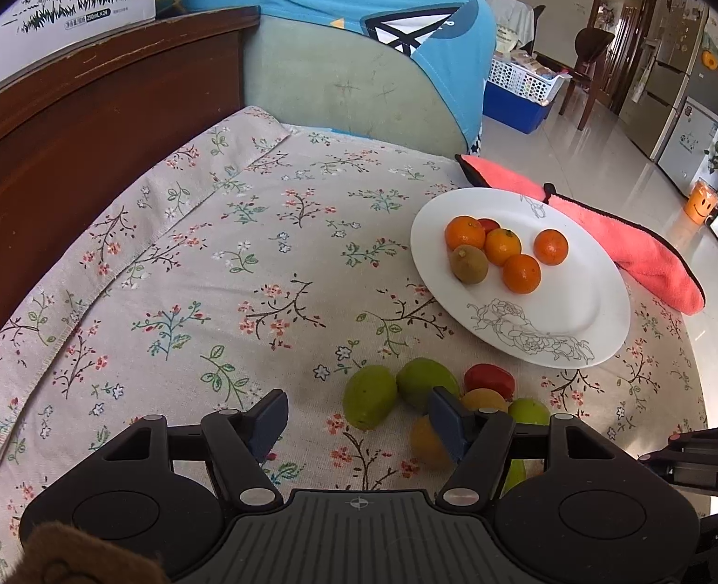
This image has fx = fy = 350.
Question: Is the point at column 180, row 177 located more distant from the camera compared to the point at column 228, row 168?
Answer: no

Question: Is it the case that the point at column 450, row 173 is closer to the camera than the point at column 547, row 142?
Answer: yes

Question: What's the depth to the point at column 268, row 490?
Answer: 6.1 cm

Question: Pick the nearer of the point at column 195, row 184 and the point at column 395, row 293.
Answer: the point at column 395, row 293

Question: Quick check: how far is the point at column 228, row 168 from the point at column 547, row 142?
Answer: 171.5 cm

